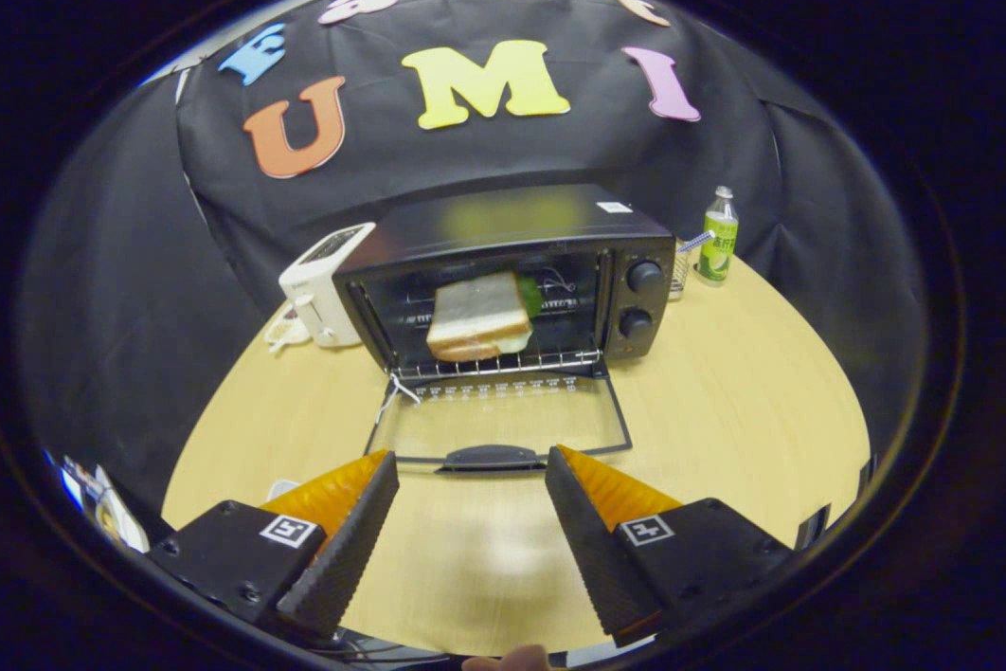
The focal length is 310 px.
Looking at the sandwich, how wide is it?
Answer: Looks like 3.9 inches.
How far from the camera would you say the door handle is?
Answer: The camera is 10.8 inches from the door handle.
